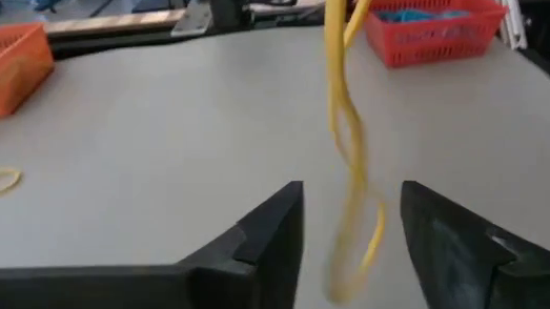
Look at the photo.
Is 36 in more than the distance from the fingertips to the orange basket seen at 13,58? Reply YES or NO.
YES
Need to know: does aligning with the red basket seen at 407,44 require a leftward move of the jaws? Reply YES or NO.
NO
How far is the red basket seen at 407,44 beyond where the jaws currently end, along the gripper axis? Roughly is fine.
30 cm
